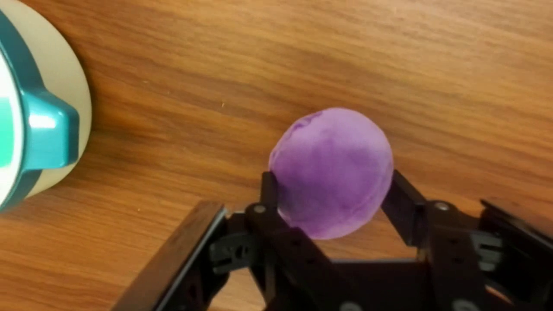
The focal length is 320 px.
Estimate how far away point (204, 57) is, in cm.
18.4
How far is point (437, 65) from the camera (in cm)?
17.6
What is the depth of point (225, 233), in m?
0.12
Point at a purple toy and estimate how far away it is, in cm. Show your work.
Pixel: (331, 160)
Endpoints: (319, 111), (347, 234)
Size in the image = √((347 − 319)² + (234 − 111)²) = 126 px
Actual size ≈ 6.1 cm
Depth = focal length × actual size / size in the image = 320 × 6.1 / 126 = 15.5 cm
